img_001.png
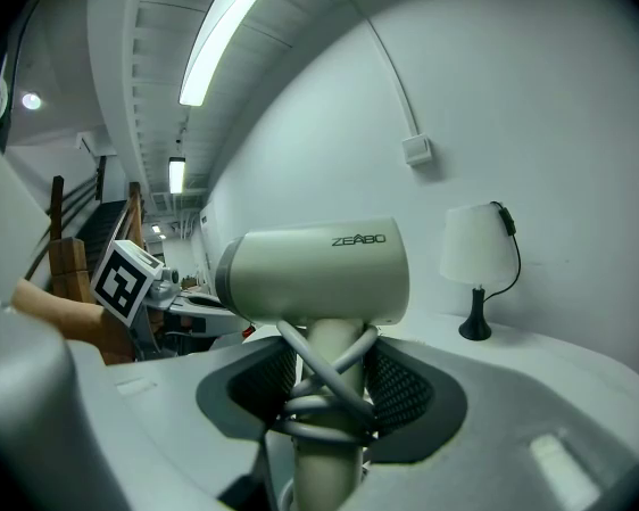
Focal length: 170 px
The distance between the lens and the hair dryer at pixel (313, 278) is 3.4 in.
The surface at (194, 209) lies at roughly 141.5 in from the camera.
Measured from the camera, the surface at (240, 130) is 59.9 in away.
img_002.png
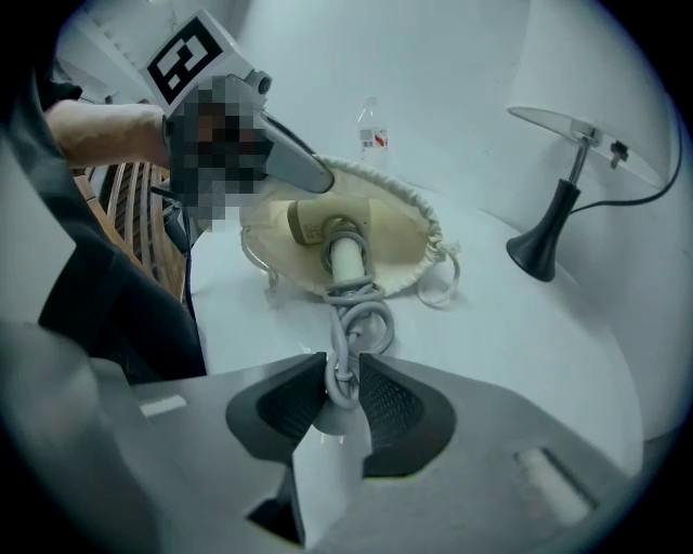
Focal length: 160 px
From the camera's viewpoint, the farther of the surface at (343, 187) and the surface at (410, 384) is the surface at (343, 187).
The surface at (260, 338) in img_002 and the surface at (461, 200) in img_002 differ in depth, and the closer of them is the surface at (260, 338) in img_002.
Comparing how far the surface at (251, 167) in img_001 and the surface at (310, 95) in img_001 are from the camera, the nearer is the surface at (310, 95) in img_001.
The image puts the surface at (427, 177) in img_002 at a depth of 14.3 in.
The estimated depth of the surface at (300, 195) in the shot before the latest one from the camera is 38.3 in.
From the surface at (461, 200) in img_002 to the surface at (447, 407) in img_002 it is 16.9 in.
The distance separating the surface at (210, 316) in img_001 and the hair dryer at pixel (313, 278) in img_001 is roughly 6.3 in.
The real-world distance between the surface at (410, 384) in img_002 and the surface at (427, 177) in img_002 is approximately 18.3 in.
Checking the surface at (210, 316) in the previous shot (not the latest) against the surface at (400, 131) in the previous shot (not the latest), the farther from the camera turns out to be the surface at (400, 131) in the previous shot (not the latest).
